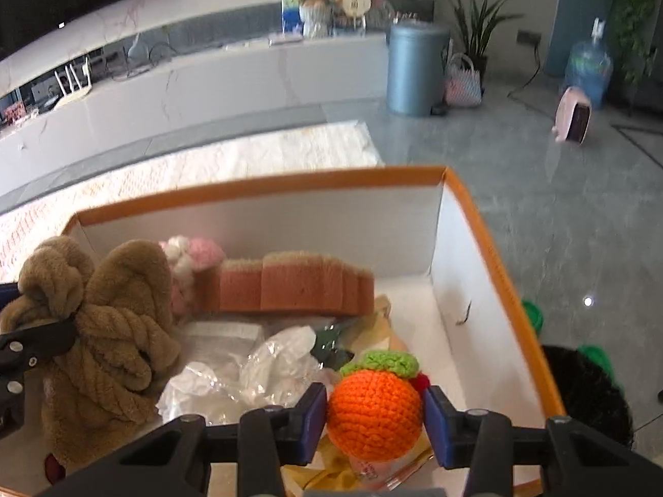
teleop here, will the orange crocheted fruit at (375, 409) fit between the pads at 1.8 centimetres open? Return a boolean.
False
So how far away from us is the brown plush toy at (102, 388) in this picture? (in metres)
0.162 metres.
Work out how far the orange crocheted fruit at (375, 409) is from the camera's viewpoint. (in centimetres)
I'd estimate 11.8 centimetres.
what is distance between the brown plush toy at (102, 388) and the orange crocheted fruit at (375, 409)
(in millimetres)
My estimate is 154 millimetres.
